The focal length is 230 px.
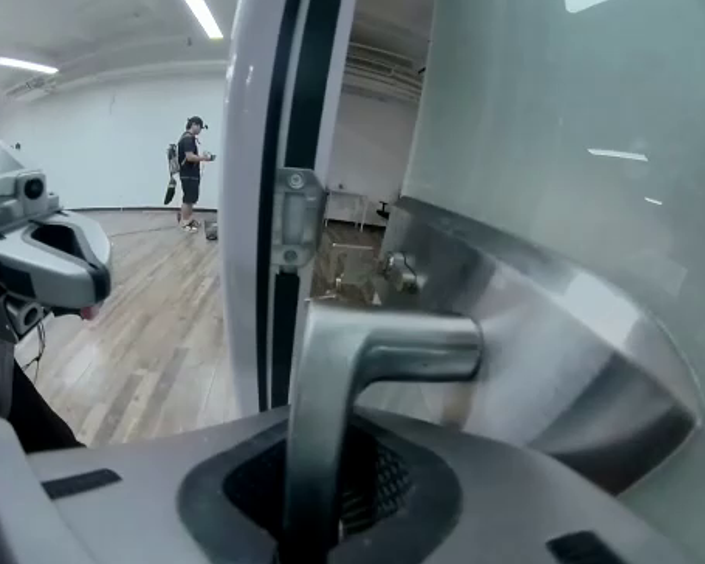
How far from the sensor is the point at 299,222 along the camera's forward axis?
0.572ft

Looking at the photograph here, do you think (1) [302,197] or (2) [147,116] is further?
(2) [147,116]

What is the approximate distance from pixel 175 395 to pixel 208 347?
16.56 inches

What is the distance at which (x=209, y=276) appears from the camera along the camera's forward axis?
2184 millimetres

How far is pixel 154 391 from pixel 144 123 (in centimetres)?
533.8

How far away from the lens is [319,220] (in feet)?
0.60

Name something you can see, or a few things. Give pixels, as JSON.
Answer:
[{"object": "person", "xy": [191, 169]}, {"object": "lever", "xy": [361, 355]}]

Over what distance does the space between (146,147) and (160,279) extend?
3.72 metres

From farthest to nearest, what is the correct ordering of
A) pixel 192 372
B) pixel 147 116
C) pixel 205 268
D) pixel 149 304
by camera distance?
pixel 147 116, pixel 205 268, pixel 149 304, pixel 192 372

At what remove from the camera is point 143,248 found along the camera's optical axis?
243.7 centimetres

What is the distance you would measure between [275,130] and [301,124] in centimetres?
1.9

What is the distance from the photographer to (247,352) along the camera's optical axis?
21.0 centimetres

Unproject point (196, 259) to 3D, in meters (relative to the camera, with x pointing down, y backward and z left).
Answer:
(-0.287, -2.458, 1.892)

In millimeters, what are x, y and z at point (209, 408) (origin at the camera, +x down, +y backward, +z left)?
(670, -994, 735)

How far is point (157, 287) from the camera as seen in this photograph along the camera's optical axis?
1.80 meters

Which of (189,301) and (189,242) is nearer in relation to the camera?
(189,301)

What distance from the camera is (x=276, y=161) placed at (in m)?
0.15

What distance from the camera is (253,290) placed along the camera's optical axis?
0.18 m
